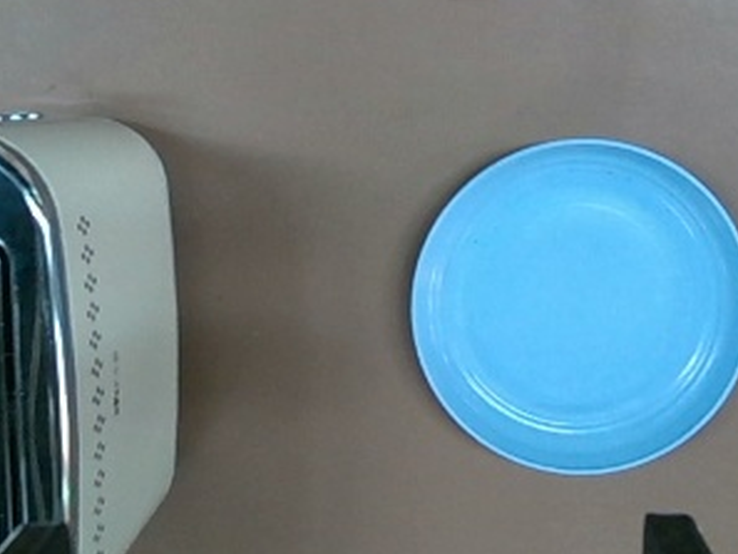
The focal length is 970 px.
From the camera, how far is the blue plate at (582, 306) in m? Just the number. 0.569
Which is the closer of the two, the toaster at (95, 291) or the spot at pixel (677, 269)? toaster at (95, 291)
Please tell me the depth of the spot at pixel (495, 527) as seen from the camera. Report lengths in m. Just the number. 0.610
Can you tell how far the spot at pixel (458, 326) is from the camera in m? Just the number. 0.576
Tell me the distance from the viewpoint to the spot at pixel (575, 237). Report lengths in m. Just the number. 0.561
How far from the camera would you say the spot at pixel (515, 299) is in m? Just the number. 0.572
